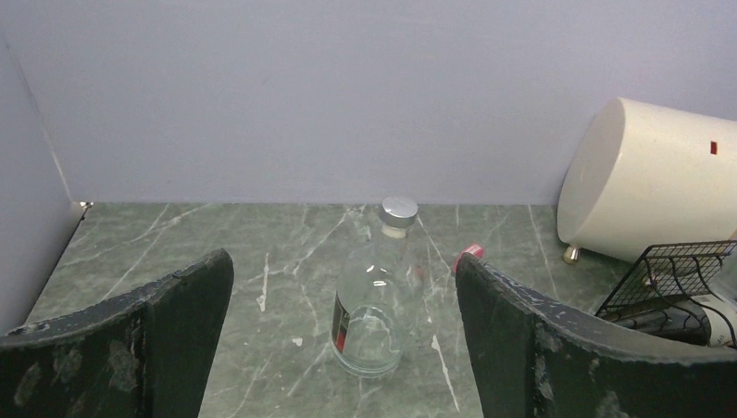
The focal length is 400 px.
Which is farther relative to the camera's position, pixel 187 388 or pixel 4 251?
pixel 4 251

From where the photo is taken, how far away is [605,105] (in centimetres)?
68.0

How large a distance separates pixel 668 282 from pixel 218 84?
0.703 meters

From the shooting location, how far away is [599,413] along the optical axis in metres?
0.065

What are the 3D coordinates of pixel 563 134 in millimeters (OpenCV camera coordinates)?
(341, -130, 706)

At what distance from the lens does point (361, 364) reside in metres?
0.450

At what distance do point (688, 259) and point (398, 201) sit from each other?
0.452 meters

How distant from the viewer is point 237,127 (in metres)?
0.608

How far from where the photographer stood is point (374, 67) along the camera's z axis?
0.583 meters

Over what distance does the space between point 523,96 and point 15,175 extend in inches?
28.86

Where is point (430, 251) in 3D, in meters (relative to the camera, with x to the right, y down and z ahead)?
(0.101, 0.069, 0.654)

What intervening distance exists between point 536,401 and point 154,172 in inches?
26.44

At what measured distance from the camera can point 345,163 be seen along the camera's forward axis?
0.673 m

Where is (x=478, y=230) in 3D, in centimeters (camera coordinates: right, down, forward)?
(19.4, 3.8, 71.1)

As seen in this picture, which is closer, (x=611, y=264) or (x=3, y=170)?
(x=3, y=170)

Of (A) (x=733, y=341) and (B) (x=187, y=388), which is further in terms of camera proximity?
(A) (x=733, y=341)

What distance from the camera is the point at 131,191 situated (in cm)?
64.2

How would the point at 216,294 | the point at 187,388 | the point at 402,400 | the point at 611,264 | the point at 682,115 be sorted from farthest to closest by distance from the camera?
the point at 611,264, the point at 682,115, the point at 402,400, the point at 216,294, the point at 187,388

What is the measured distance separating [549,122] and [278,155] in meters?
0.460

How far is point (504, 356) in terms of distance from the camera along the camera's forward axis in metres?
0.103

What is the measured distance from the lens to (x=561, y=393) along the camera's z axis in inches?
2.98

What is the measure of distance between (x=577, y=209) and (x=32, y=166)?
807mm

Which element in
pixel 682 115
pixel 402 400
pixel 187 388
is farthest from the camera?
pixel 682 115
